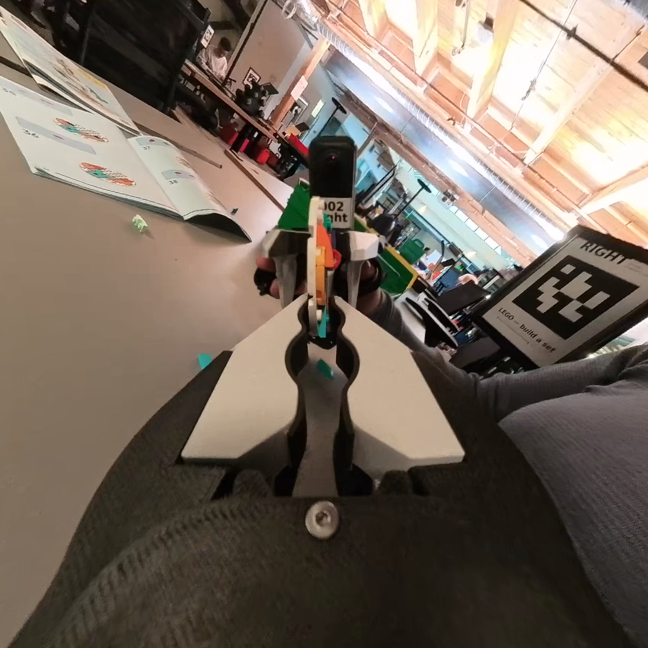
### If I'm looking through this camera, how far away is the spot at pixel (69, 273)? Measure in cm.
~18.0 centimetres

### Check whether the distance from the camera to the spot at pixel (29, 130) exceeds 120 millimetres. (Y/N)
Y

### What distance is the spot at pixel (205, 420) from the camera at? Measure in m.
~0.072 metres

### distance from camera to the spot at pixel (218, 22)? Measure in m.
~5.079 metres

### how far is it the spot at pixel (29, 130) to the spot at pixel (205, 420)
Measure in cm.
~35.3 centimetres

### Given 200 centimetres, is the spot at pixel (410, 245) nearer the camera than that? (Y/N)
N

